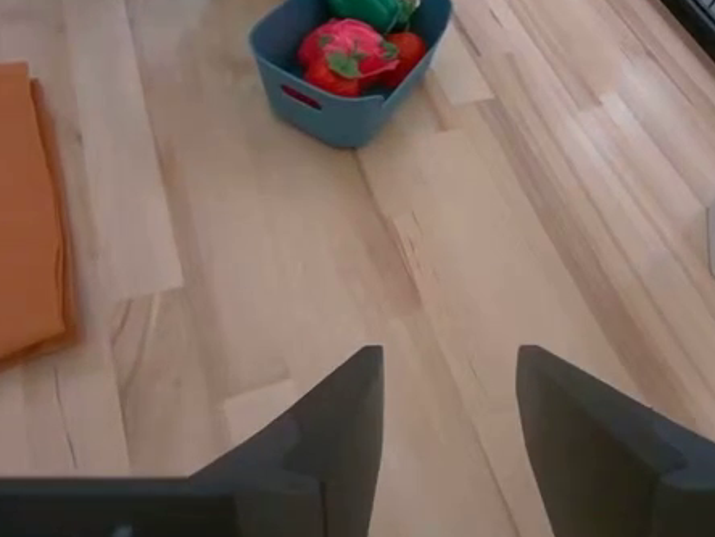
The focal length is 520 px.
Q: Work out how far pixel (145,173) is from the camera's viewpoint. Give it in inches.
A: I'd say 14.9 in.
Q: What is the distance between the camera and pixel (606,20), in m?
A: The camera is 0.507 m from pixel (606,20).
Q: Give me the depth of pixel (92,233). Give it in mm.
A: I'd say 352 mm.
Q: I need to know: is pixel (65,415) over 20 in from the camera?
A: No
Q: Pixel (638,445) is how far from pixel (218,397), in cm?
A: That's roughly 27.4 cm.
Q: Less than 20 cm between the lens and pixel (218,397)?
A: No
